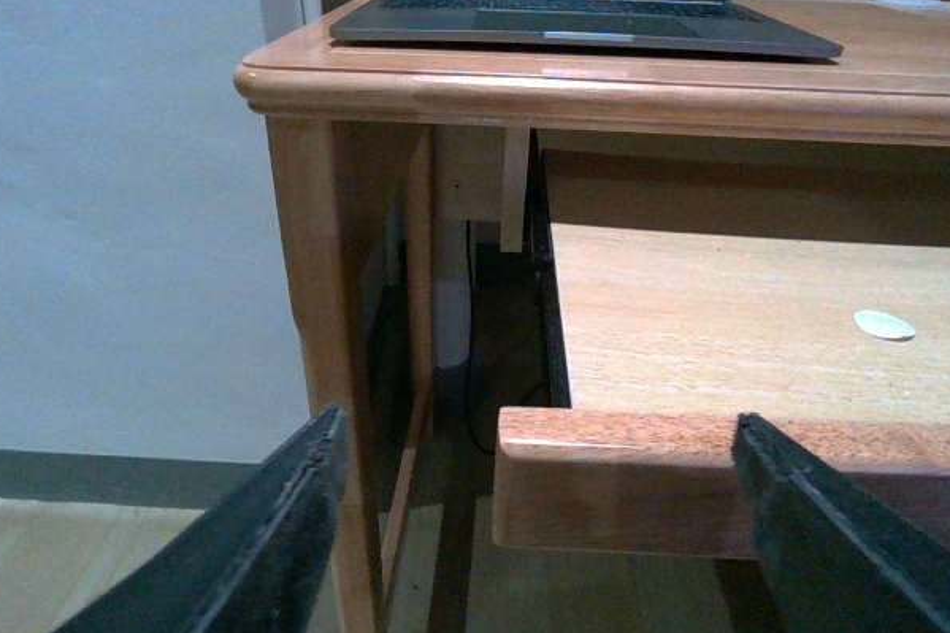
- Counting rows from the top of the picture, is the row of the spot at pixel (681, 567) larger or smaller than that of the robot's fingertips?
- The row number is larger for the spot at pixel (681, 567).
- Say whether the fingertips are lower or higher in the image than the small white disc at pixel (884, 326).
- In the image, the fingertips appear lower than the small white disc at pixel (884, 326).
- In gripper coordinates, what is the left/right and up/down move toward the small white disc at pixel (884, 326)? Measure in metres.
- Aligning the claw with the small white disc at pixel (884, 326) in the tool frame takes 0.167 meters right and 0.078 meters down.
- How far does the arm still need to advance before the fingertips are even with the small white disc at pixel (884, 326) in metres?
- It's 0.154 meters.
